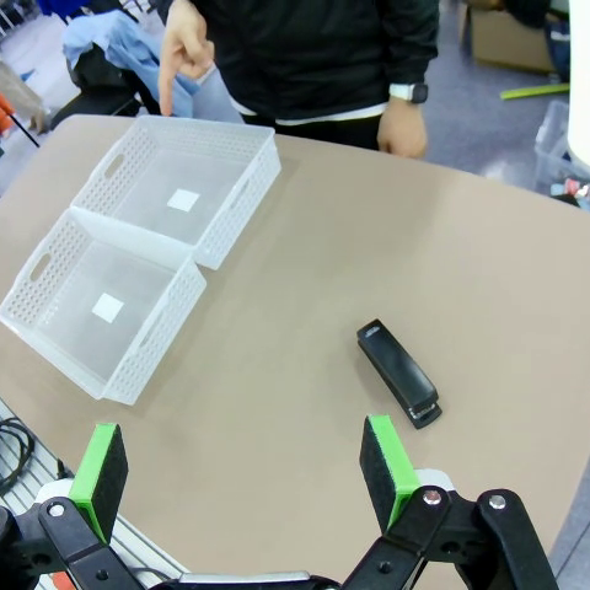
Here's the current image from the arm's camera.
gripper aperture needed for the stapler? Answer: ~1.4 in
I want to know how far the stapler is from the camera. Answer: ~15.9 in
